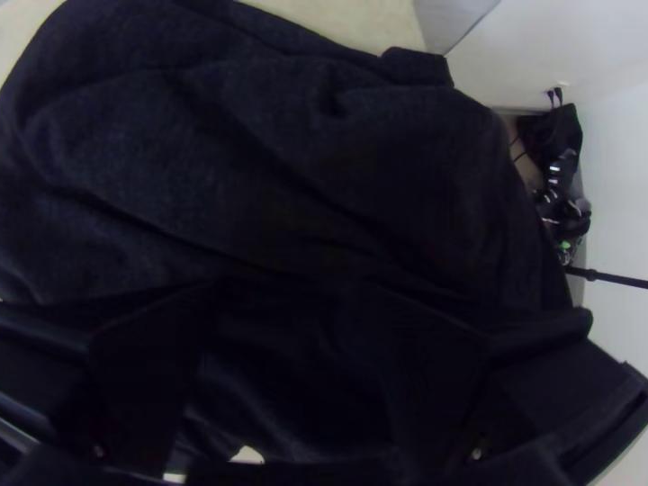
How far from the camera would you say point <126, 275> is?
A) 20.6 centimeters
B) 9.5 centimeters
B)
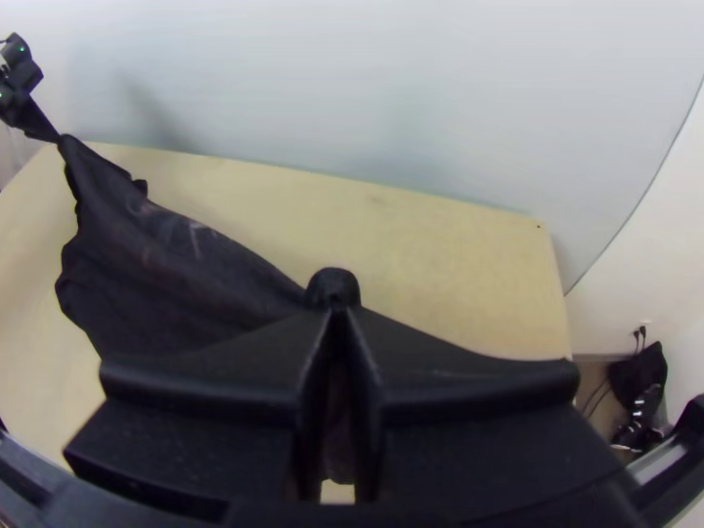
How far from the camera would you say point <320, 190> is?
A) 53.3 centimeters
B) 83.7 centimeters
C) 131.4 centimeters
A)
